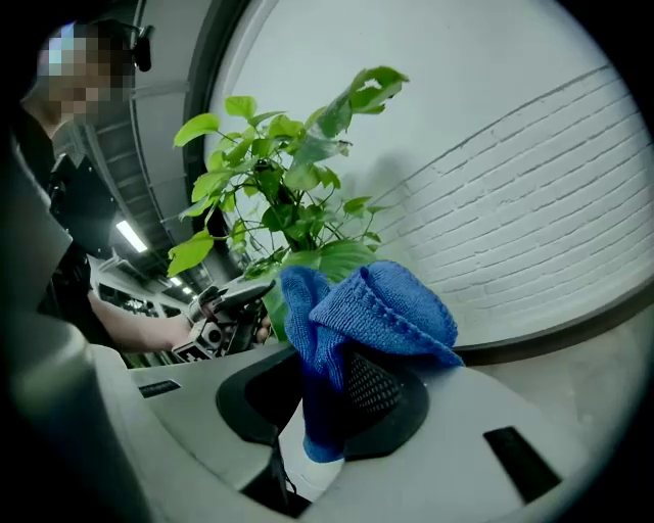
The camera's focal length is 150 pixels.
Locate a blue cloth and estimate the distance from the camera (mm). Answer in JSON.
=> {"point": [374, 306], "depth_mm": 77}
